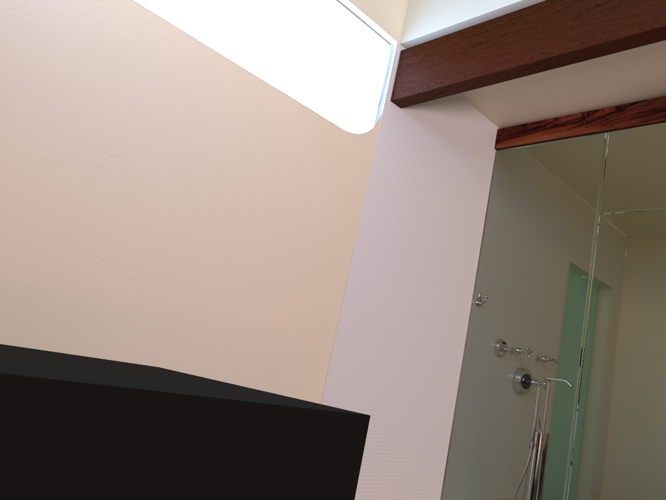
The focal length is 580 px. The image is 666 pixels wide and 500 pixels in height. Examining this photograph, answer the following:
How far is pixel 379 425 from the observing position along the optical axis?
2.83 metres

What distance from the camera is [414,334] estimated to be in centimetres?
301

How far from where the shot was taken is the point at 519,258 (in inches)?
129

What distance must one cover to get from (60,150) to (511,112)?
2.61m

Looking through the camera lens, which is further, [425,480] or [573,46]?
[425,480]

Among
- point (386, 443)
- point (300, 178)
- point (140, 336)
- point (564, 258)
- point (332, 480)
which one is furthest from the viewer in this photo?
point (564, 258)

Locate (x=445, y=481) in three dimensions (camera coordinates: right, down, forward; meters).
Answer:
(0.63, 1.16, 3.22)

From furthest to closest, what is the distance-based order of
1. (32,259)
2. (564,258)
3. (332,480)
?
1. (564,258)
2. (32,259)
3. (332,480)

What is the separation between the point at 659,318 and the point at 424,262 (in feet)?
3.73

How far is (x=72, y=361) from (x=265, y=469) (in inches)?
19.1

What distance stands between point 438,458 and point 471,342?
0.67 meters

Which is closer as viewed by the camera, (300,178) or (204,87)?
(204,87)

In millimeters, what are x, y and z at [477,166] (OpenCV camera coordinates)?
(871, -642, 3470)

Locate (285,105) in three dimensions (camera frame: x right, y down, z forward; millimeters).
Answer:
(-200, -702, 2412)

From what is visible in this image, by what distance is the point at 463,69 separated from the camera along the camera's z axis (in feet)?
8.62

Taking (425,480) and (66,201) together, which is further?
(425,480)

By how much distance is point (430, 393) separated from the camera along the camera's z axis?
3.12 m

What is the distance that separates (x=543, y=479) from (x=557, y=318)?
32.1 inches

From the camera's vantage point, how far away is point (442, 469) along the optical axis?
322 cm

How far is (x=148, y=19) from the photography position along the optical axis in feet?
6.54

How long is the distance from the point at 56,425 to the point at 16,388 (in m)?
0.07

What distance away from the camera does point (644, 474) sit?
257 centimetres

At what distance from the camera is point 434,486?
125 inches
